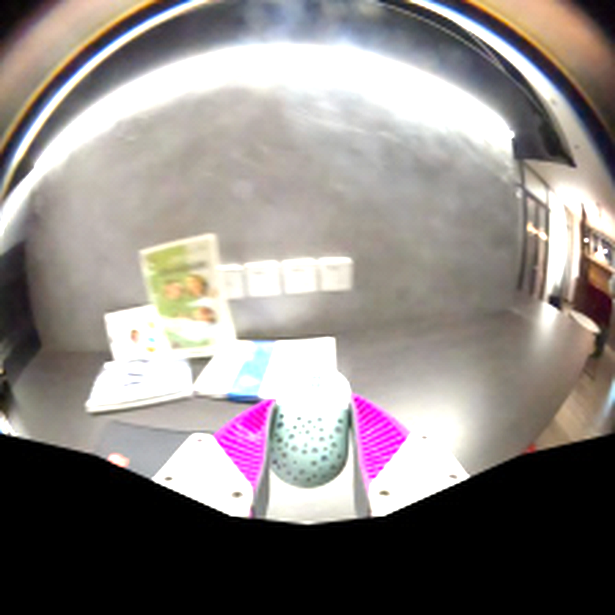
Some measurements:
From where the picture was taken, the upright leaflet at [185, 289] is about 0.546 meters away.
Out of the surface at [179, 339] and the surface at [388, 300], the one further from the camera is the surface at [388, 300].
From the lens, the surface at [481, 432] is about 0.319 meters away.
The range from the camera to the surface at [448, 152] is 0.616 meters.
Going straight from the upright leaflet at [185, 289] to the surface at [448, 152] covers 0.972 meters.
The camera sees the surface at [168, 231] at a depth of 0.559 meters.
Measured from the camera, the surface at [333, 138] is 0.555 meters away.
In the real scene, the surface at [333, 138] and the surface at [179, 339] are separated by 0.705 meters, point to point.
